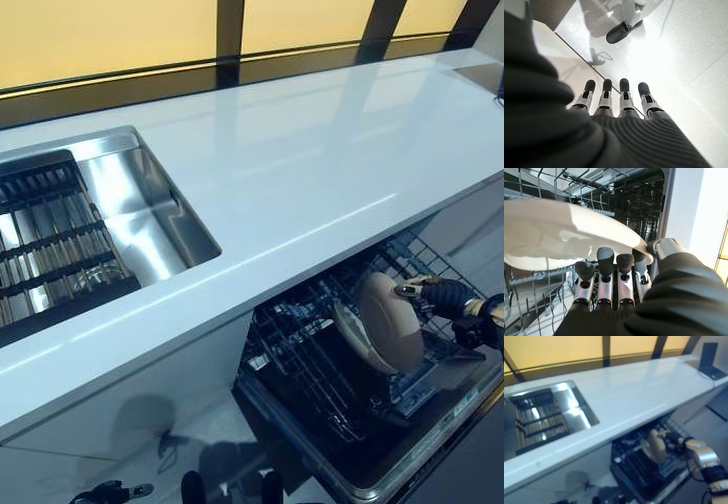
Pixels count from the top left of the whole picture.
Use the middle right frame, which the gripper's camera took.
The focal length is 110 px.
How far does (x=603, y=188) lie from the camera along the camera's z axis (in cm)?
36.3

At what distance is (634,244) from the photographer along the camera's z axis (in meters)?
0.103

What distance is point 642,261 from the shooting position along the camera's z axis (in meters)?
0.112

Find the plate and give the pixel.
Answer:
[556, 241]
